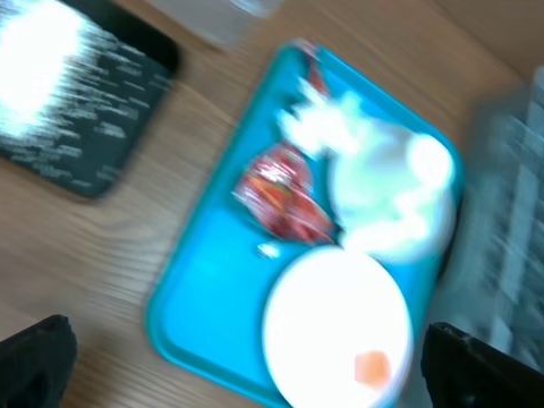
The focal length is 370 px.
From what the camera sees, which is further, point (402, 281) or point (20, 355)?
point (402, 281)

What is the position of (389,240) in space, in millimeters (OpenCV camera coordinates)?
(144, 45, 463)

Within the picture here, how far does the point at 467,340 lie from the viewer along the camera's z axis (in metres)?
0.082

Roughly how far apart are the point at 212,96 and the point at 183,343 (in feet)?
0.887

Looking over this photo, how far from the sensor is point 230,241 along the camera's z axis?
39.9cm

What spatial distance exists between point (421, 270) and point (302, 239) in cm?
19.6

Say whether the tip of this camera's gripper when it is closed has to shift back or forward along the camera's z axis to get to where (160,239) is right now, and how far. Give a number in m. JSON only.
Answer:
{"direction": "forward", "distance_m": 0.277}

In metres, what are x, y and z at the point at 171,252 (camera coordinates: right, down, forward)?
(-0.104, 0.050, 0.374)

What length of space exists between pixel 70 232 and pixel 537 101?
0.580 m

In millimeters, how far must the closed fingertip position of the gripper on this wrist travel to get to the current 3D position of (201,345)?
303

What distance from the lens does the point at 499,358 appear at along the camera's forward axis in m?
0.074

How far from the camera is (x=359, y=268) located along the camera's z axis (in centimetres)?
44.4

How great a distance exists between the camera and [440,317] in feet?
1.518

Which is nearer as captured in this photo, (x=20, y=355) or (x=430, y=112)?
(x=20, y=355)

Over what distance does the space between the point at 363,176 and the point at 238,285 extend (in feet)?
0.671

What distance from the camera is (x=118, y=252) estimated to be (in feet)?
1.161

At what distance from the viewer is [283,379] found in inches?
15.29

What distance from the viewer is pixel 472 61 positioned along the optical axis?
0.615 m

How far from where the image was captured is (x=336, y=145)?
1.409ft

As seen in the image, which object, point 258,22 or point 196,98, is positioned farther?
point 258,22

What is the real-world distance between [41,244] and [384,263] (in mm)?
384

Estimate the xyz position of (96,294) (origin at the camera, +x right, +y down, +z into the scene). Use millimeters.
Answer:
(-167, 86, 340)

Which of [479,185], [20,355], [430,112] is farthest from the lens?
[430,112]

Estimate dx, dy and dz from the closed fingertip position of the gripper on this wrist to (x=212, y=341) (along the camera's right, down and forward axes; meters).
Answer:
(-0.055, 0.108, 0.279)

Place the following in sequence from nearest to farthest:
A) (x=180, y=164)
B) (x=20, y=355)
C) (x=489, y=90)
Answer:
(x=20, y=355)
(x=180, y=164)
(x=489, y=90)

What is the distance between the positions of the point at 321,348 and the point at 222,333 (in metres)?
0.116

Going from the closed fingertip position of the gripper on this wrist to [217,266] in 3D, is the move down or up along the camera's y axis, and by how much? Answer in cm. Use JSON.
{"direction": "down", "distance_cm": 3.3}
